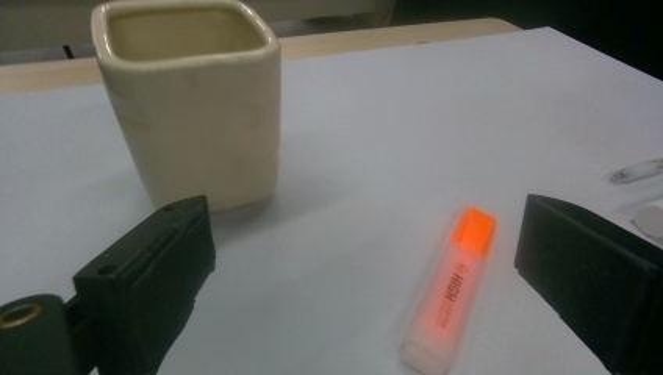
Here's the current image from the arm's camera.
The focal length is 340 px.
Q1. I'd like the distance from the camera to the surface at (640, 83).
A1. 467 mm.

Q2. Is the surface at (394, 36) in front of the surface at (407, 74), as seen from the camera? (Y/N)
A2. N.

Q3. Distance of the surface at (593, 133) from the lens?
A3. 361 mm.

Q4. depth from camera for the surface at (613, 203)
A4. 285 mm.

Q5. How far does the camera sit from the surface at (435, 160)?
A5. 294 mm.

Q6. Does the surface at (121, 27) sit beyond the 270 mm mark from the camera? (Y/N)
A6. N.

Q7. Using depth, how far is the surface at (394, 36) from the surface at (613, 203)?
A7. 374 mm.

